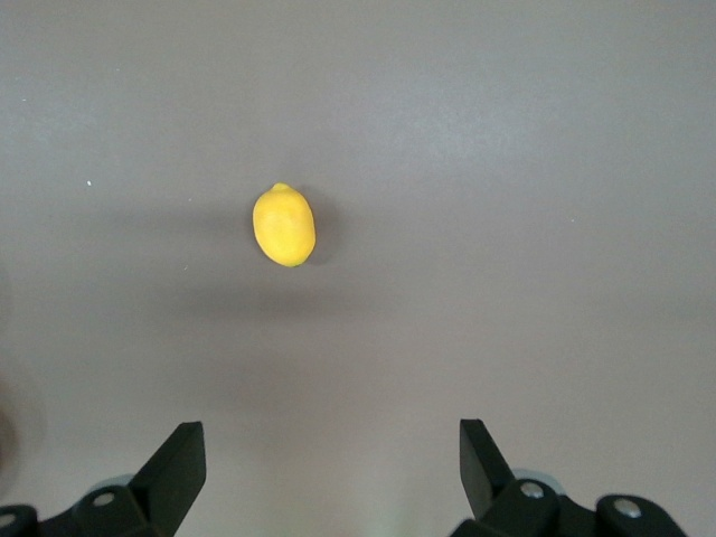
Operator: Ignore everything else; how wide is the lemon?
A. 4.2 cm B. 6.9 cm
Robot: B. 6.9 cm
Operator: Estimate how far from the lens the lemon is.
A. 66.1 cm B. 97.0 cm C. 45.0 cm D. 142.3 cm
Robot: C. 45.0 cm
